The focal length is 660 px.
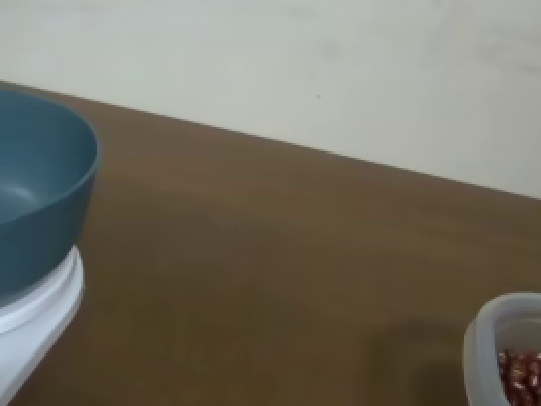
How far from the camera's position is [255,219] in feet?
1.664

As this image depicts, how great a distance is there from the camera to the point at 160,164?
563 millimetres

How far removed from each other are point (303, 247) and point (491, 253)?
14.8cm

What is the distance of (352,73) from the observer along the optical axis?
602 mm

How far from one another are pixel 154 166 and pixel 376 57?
0.718ft

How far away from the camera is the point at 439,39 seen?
575 millimetres

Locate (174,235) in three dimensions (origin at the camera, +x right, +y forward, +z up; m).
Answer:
(-0.070, 0.468, -0.023)

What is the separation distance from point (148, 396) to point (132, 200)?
204 mm

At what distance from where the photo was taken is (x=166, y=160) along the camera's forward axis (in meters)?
0.573

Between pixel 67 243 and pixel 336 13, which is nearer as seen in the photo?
pixel 67 243

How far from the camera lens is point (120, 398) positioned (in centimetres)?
32.6

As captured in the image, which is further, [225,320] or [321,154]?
[321,154]

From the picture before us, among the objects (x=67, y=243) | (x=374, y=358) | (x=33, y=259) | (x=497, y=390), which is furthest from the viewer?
(x=374, y=358)

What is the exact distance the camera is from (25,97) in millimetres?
377

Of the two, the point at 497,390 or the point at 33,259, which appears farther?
the point at 33,259

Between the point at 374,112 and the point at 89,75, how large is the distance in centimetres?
28.6

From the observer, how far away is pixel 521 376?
321 mm

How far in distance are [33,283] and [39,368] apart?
0.180 feet

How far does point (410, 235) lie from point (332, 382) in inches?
7.51

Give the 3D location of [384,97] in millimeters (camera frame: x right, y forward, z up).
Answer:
(102, 606, 95)

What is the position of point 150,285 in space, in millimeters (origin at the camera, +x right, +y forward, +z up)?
(-77, 413, -53)

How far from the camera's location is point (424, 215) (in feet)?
1.833

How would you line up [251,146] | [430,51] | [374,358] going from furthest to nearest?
[251,146] > [430,51] > [374,358]
